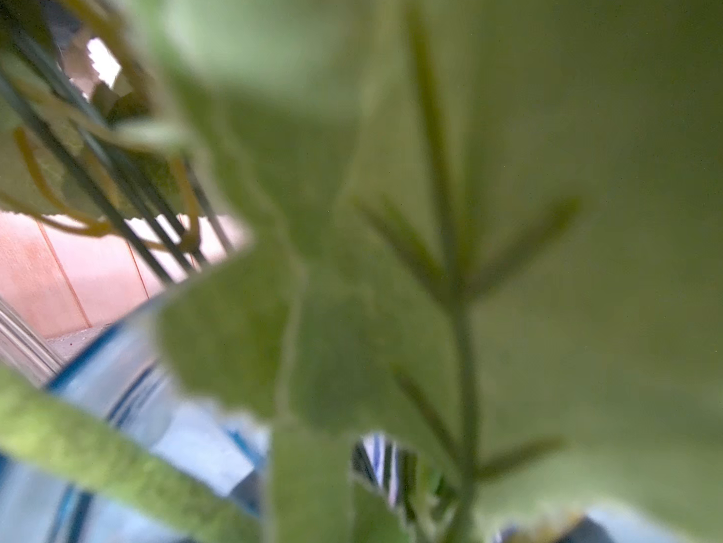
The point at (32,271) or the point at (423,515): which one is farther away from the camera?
The point at (32,271).
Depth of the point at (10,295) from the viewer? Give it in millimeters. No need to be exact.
424 mm.
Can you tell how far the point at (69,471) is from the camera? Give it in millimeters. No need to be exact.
70 mm.
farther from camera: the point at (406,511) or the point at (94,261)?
The point at (94,261).
